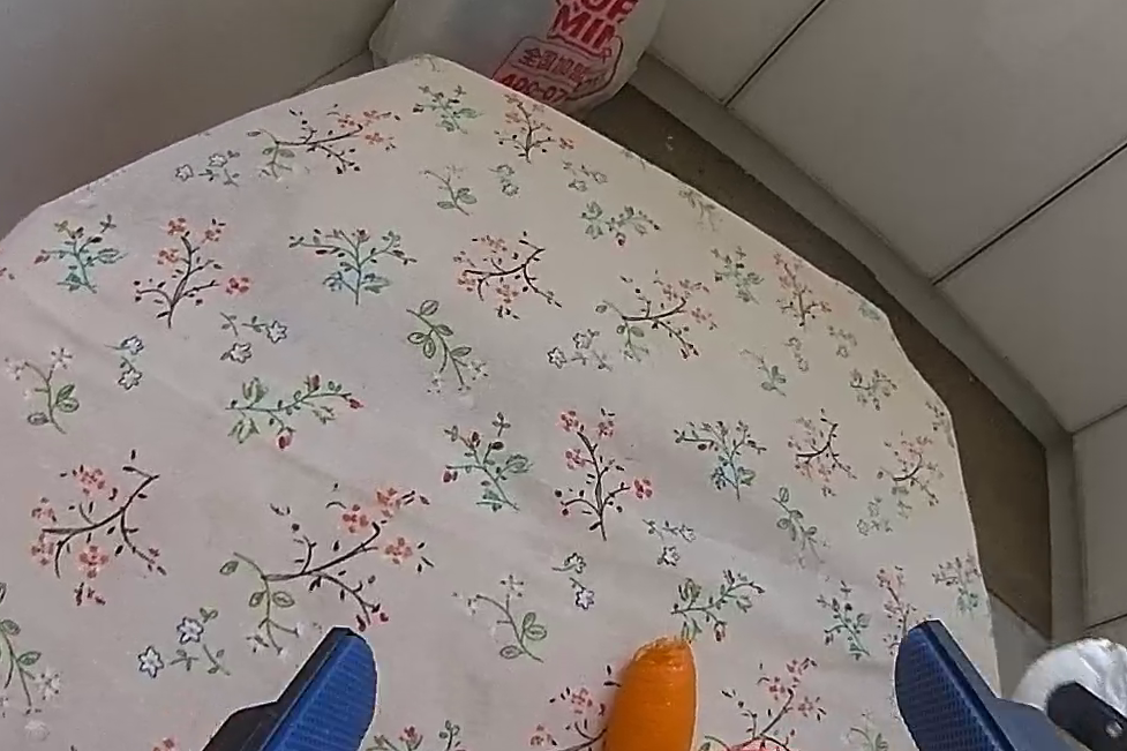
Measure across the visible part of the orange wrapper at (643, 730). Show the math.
Actual size ~ 3.4 cm
Endpoints: (605, 726), (694, 737)
Size in the image = sqrt((694 - 605)**2 + (737 - 726)**2) = 90 px
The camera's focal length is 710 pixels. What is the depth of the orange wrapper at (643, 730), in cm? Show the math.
Distance from the camera = focal length * actual size / size in the image = 710 * 3.4 / 90 = 26.8 cm
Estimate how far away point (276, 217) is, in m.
0.28
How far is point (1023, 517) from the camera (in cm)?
101.8
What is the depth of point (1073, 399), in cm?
102.7
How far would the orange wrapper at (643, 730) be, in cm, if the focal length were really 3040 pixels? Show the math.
Distance from the camera = focal length * actual size / size in the image = 3040 * 3.4 / 90 = 114.8 cm
